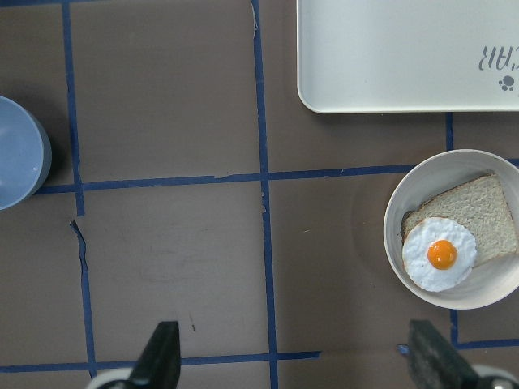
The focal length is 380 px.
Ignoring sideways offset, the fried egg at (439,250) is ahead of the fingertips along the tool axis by 11.7 in.
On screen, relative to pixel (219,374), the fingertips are higher.
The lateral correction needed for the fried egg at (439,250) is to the right.
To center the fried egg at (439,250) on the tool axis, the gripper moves 7.9 in right and 1.7 in down.
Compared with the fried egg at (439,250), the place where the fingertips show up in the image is lower.
